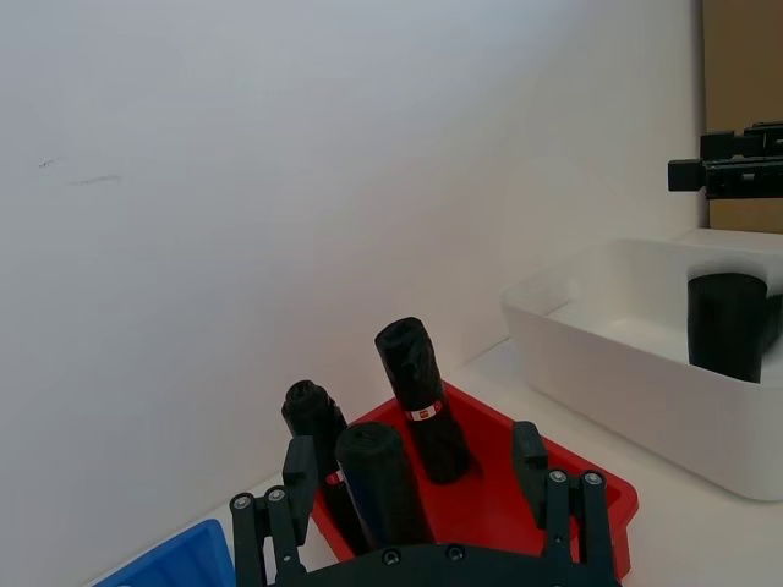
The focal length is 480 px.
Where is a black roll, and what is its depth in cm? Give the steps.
Pixel: (382, 482)
Opposite edges: (351, 497), (414, 476)
Apparent size = √((414 - 351)² + (497 - 476)²) = 66 px
True size ≈ 3.9 cm
Distance = focal length · true size / apparent size = 480 · 3.9 / 66 = 28.4 cm
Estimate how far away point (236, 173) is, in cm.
46.7
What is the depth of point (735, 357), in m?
0.359
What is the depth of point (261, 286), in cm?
49.7
